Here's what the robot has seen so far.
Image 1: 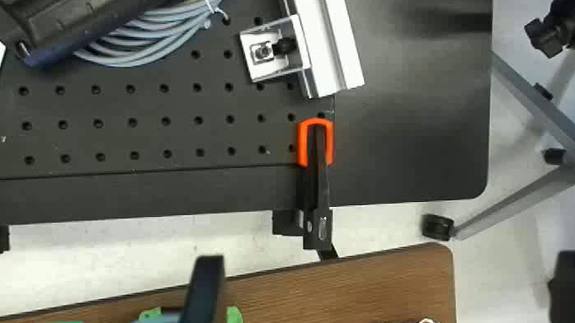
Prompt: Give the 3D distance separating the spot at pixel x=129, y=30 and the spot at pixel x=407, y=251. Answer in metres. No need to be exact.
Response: 0.33

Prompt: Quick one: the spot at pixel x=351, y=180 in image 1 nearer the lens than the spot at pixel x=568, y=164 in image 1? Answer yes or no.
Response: Yes

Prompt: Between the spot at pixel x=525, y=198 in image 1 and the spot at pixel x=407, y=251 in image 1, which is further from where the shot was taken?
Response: spot at pixel x=525, y=198 in image 1

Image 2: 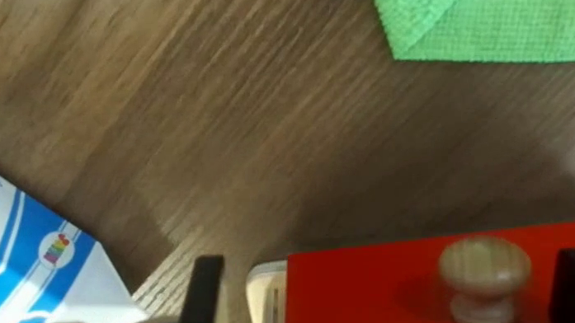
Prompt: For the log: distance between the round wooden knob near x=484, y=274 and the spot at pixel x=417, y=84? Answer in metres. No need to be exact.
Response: 0.07

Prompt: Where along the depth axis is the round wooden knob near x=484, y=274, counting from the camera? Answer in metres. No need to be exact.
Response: 0.15

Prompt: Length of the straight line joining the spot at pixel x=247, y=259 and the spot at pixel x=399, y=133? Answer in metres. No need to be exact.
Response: 0.08

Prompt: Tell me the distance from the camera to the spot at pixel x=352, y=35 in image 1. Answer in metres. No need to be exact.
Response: 0.51

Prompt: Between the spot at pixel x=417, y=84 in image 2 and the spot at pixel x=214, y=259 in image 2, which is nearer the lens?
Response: spot at pixel x=214, y=259 in image 2

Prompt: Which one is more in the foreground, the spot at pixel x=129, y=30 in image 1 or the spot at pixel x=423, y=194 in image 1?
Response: spot at pixel x=129, y=30 in image 1

